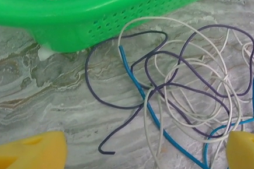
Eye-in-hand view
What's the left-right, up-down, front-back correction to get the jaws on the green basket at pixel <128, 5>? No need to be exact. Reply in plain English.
In the tool frame, the green basket at pixel <128, 5> is offset from the fingertips by 1 centimetre to the left, 4 centimetres up and 5 centimetres forward.
